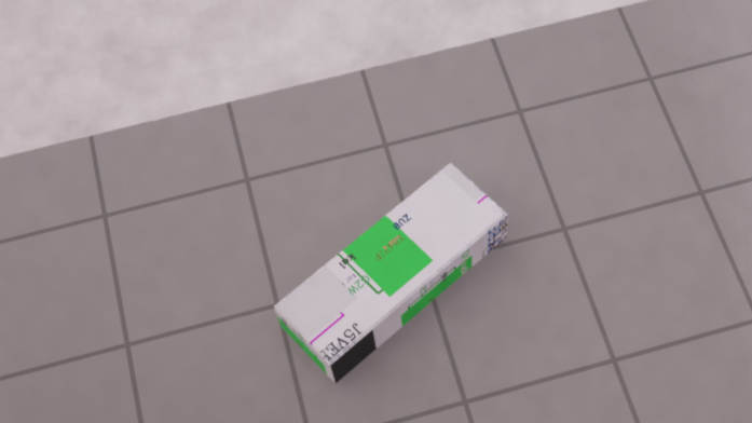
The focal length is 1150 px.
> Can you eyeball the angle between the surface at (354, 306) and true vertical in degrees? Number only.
90
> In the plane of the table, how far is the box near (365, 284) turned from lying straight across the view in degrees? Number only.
41
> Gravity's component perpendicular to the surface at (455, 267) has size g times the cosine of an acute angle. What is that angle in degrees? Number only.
90
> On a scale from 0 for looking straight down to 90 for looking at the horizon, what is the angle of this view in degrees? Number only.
29
